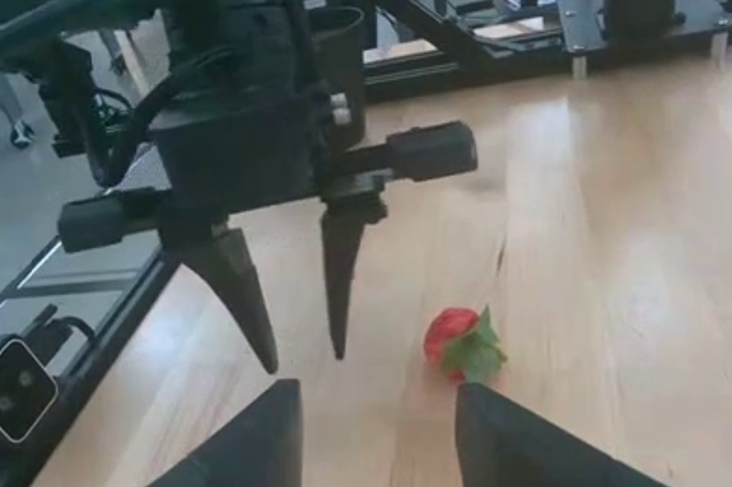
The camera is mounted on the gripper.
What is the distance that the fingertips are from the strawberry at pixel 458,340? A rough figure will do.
19 cm
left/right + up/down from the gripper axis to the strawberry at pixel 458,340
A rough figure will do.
right 5 cm; down 6 cm
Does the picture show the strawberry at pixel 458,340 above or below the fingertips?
above
